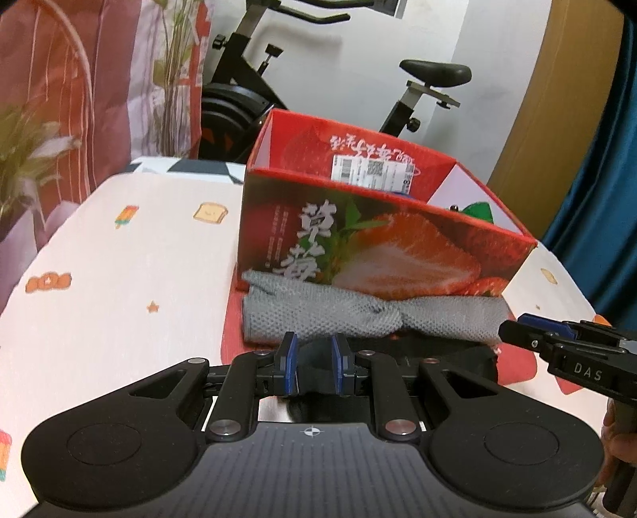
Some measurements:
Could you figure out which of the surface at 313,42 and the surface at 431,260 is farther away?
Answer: I think the surface at 313,42.
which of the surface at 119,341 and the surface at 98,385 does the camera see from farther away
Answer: The surface at 119,341 is the more distant one.
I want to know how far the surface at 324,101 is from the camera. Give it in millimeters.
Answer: It's roughly 1090 millimetres from the lens.
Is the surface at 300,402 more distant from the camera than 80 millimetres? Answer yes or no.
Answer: Yes.
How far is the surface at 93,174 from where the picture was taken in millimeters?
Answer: 345 millimetres, roughly.
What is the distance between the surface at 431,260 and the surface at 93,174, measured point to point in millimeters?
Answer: I'd say 472 millimetres.
